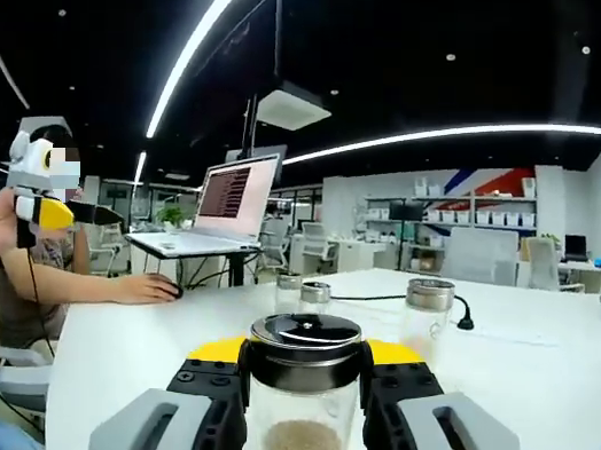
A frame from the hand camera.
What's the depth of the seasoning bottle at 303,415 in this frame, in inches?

Depth: 3.4in.

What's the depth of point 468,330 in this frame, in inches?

Depth: 13.8in.

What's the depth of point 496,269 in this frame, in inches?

Depth: 39.2in.

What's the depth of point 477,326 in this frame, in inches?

Depth: 14.3in.

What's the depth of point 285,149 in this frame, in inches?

Depth: 78.4in.

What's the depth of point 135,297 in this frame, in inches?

Depth: 14.9in.

